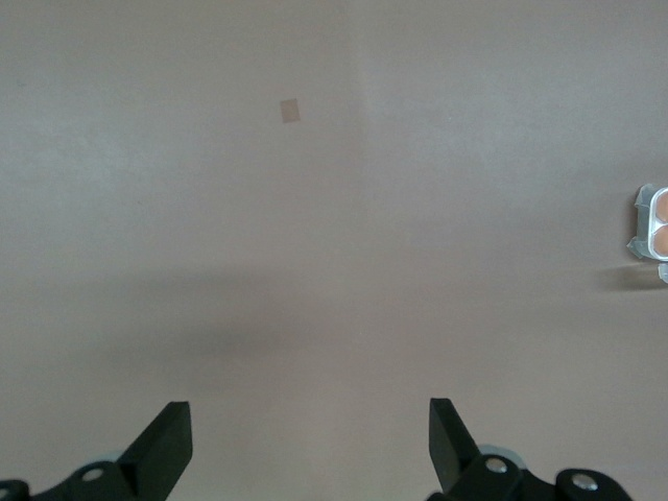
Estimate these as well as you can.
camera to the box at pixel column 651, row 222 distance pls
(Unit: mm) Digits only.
538
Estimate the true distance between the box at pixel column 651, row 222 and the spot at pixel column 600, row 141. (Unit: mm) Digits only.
129
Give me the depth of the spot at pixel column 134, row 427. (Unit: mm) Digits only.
618
